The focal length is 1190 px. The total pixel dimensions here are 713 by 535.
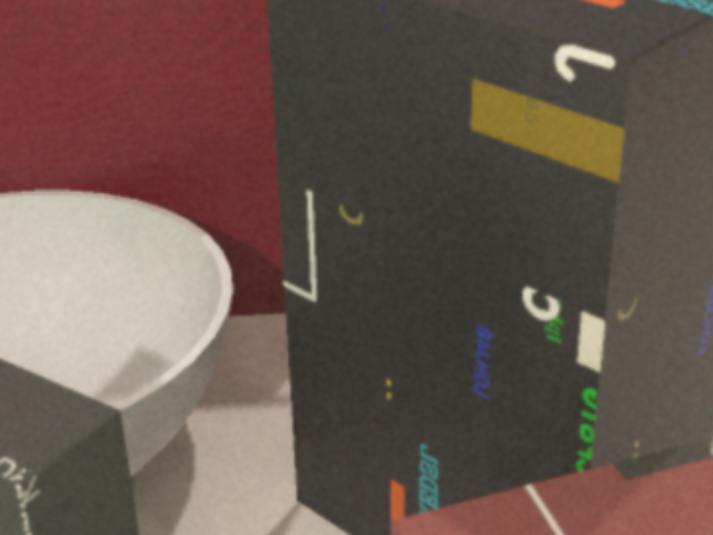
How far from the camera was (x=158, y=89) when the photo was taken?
392 millimetres

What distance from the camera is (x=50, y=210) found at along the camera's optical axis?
16.01 inches

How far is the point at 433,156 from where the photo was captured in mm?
257

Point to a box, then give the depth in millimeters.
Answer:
[506,200], 247 millimeters

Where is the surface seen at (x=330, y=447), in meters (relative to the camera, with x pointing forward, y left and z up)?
(0.330, 0.007, -0.049)

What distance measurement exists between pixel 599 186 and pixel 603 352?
0.038m

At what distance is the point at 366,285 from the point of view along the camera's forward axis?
29.1cm

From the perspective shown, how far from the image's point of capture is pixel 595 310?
242 millimetres

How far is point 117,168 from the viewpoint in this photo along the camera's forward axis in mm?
406

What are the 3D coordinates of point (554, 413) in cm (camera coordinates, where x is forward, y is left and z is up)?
(26.3, -4.4, -3.2)

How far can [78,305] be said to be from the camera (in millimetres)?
411

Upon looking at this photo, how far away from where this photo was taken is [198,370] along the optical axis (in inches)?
12.97
